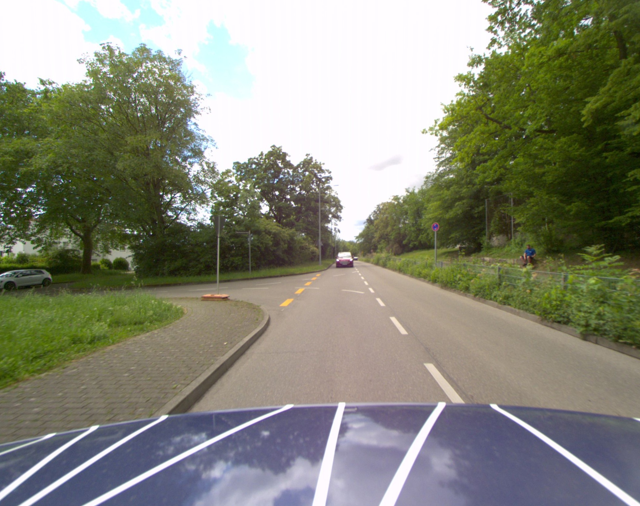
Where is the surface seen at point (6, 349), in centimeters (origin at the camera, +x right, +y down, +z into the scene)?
(-440, 136, 453)

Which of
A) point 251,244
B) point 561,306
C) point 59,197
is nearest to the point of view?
point 561,306

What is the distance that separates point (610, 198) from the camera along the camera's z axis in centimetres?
1251

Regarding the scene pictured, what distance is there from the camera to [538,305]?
5.85 meters

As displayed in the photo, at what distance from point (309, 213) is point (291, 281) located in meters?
15.8

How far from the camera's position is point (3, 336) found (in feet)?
16.6

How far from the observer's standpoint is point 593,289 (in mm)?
4852

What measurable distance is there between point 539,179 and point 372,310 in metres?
12.2

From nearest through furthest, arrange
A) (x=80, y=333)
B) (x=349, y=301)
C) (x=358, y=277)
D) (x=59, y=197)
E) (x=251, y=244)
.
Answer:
(x=80, y=333) < (x=349, y=301) < (x=358, y=277) < (x=251, y=244) < (x=59, y=197)

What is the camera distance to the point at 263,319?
768 cm

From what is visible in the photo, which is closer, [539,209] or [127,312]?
[127,312]

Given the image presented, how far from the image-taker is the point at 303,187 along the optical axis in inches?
1439

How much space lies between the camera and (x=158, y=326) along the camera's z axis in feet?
21.9

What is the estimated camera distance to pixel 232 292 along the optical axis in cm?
1486

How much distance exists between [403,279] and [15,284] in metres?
28.4

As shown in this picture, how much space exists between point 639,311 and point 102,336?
8.32 meters

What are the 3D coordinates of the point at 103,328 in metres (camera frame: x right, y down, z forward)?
(-4.06, 1.43, 5.91)

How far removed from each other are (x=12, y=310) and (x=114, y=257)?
5408 cm

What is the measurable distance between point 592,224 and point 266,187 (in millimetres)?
26656

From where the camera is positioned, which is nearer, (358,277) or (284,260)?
(358,277)

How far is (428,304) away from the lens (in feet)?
29.5

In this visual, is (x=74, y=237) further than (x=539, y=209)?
Yes

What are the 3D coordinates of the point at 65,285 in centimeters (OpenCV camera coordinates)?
(-2189, 279, 2739)
